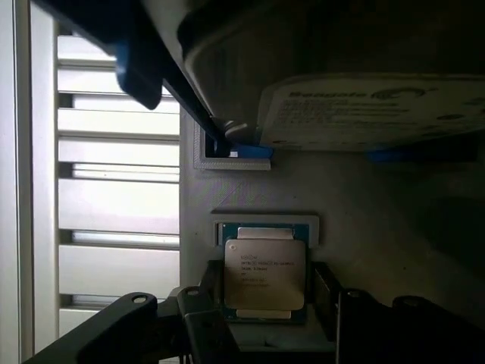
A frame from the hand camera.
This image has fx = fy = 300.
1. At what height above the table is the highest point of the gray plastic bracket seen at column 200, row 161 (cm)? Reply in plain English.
The top of the gray plastic bracket seen at column 200, row 161 is 4.2 centimetres above the table.
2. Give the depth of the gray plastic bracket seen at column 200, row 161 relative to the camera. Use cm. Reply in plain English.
Looking through the camera, the gray plastic bracket seen at column 200, row 161 is about 12.5 centimetres away.
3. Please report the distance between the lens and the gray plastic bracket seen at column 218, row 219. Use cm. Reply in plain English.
The gray plastic bracket seen at column 218, row 219 lies at roughly 15.7 centimetres from the camera.
